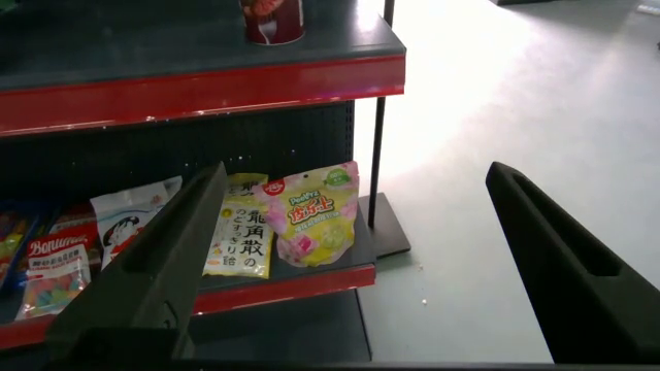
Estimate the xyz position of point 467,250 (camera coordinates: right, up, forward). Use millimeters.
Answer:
(490, -232, 1209)

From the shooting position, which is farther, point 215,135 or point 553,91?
point 553,91

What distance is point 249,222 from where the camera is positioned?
0.69 metres

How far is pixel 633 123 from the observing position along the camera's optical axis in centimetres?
176.1

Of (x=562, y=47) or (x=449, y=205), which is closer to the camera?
(x=449, y=205)

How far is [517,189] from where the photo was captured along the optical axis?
0.349ft

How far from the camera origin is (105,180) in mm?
767

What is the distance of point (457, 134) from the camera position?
1.66 metres

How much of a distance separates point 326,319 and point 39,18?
0.88 meters

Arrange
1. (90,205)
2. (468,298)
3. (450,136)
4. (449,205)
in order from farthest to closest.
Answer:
(450,136) → (449,205) → (468,298) → (90,205)

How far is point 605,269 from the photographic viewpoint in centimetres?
8.0

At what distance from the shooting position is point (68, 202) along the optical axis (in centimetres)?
77.2

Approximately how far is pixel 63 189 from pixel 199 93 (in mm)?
658

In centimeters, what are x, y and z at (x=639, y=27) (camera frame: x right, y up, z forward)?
(229.7, 117.9, 253.1)

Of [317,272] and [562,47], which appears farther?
[562,47]

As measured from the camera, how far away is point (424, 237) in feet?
4.09

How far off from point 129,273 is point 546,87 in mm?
2349

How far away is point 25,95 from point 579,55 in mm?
2807

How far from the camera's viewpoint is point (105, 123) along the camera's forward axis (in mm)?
316

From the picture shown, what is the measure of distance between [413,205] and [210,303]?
92.1 cm

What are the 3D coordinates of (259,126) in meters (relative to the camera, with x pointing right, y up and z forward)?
(-0.152, 0.129, 0.736)

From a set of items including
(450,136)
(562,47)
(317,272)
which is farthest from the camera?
(562,47)

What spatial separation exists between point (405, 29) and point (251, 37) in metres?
2.37
